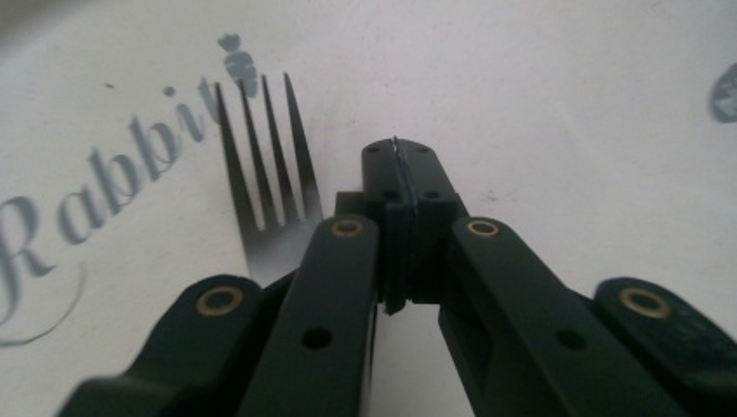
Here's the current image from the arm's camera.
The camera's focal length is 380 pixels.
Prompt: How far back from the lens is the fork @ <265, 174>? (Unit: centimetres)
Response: around 10.9 centimetres

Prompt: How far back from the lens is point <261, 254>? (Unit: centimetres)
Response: around 10.7 centimetres

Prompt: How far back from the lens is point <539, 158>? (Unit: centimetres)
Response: around 13.0 centimetres

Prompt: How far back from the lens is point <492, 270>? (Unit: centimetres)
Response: around 6.8 centimetres

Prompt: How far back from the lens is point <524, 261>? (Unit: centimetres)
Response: around 7.1 centimetres

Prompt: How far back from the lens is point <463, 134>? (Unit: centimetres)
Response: around 12.5 centimetres

